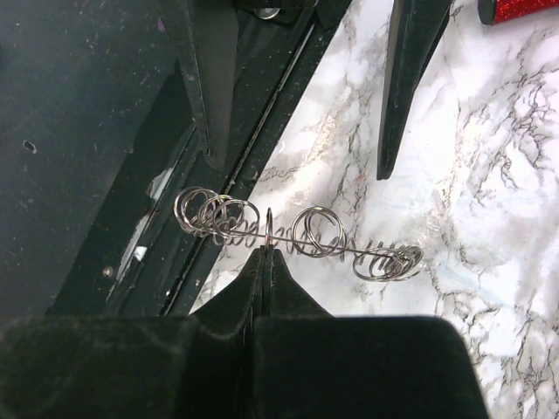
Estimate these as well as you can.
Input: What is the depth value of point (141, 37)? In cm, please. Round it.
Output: Roughly 41 cm.
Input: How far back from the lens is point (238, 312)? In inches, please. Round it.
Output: About 3 in from the camera.
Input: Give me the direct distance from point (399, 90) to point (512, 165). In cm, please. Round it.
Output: About 25 cm.
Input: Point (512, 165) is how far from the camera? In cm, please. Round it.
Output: 30 cm, roughly.
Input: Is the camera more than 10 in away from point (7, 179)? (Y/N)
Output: Y
